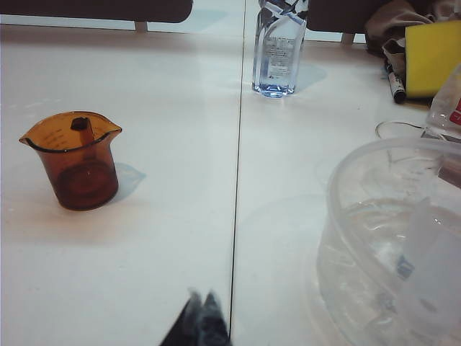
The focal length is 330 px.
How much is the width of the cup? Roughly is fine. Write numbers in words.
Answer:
Six centimetres.
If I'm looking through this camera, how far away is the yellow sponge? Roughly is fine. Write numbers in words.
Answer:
Forty-two centimetres.
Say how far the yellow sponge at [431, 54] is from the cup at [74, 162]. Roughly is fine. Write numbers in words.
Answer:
Forty-four centimetres.
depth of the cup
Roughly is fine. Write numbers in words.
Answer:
Twenty-four centimetres.
